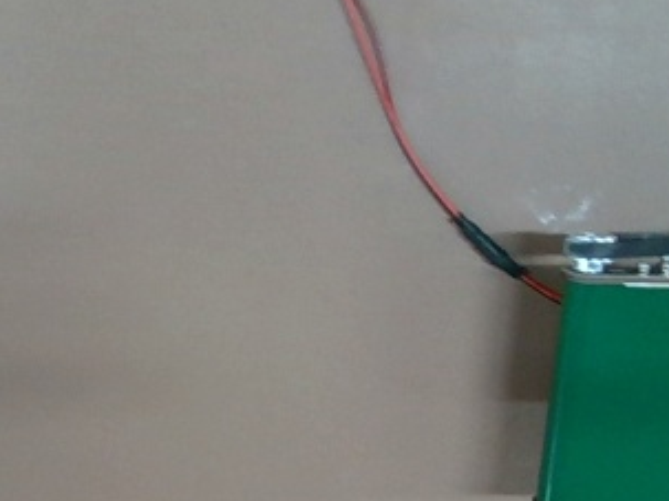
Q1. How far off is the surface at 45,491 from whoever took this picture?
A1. roughly 57.8 centimetres

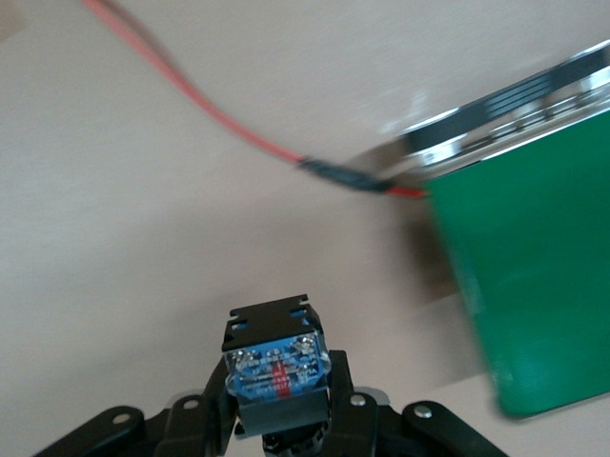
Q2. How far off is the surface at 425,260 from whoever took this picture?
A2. roughly 25.8 centimetres

